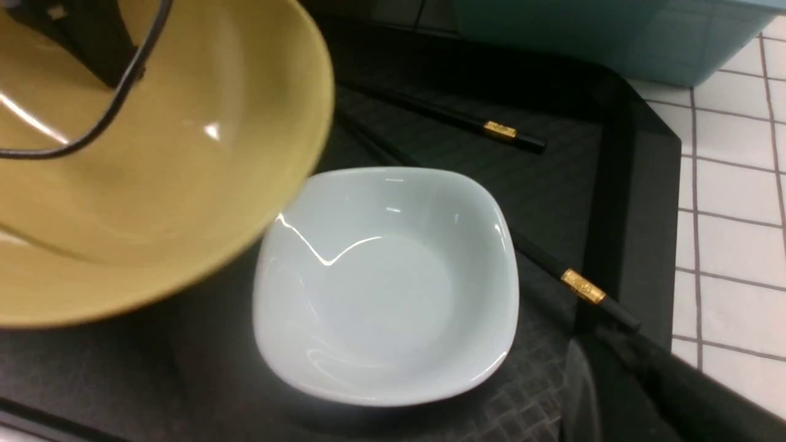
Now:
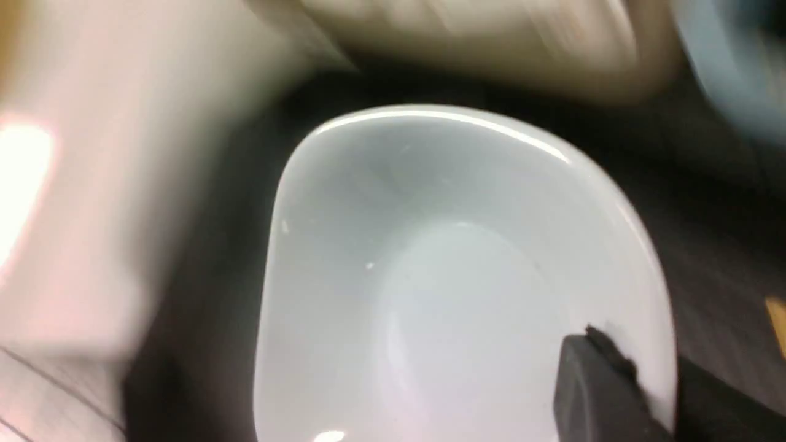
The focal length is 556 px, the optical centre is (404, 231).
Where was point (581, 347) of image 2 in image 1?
on the gripper
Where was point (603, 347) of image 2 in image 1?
on the gripper
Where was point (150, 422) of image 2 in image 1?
out of view
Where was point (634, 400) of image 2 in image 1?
on the gripper
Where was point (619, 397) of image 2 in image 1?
on the gripper
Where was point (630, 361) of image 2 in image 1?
on the gripper
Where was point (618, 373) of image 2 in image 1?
on the gripper
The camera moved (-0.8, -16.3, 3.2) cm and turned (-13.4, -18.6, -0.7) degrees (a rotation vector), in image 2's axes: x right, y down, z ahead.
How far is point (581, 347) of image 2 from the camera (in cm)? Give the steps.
Match in image 1: it moves with the camera, so can't triangulate
Depth ≈ 10.2 cm
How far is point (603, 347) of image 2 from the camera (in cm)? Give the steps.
Match in image 1: it moves with the camera, so can't triangulate
Depth ≈ 10.4 cm
